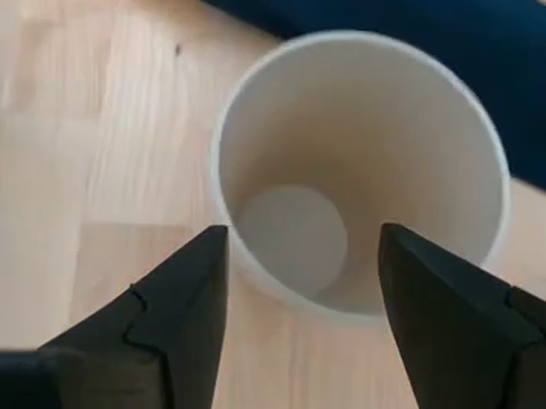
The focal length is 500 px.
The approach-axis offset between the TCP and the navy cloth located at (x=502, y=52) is 154 mm.
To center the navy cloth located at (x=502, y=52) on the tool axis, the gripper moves 110 mm to the right and 24 mm up.
